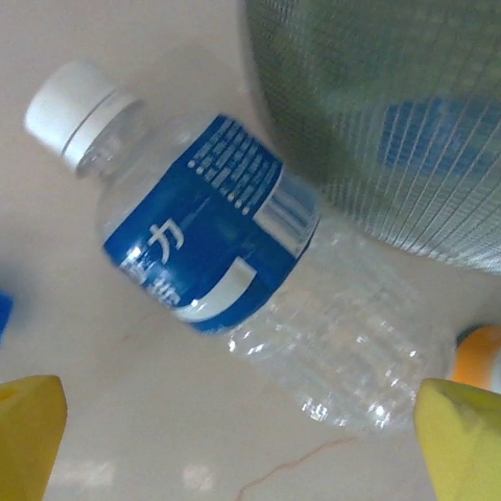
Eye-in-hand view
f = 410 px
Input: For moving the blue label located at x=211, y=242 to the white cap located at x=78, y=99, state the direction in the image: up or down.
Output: up
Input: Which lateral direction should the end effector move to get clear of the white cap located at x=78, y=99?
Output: right
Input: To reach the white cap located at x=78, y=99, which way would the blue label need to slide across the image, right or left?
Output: left
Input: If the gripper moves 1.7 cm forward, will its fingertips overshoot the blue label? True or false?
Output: False
